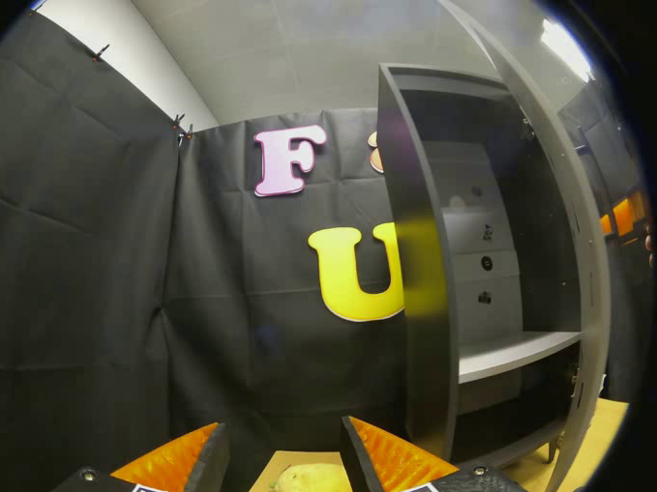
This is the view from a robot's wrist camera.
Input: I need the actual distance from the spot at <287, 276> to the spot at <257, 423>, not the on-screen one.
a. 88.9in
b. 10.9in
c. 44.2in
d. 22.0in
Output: d
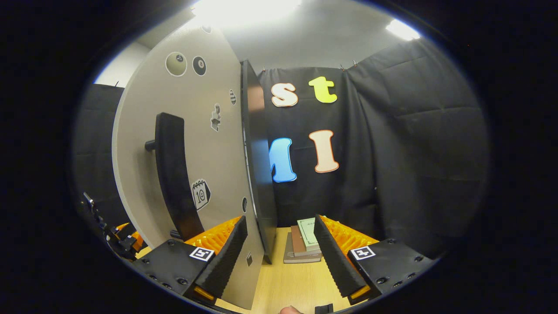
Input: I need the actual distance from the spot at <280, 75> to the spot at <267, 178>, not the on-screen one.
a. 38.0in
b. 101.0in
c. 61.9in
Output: a
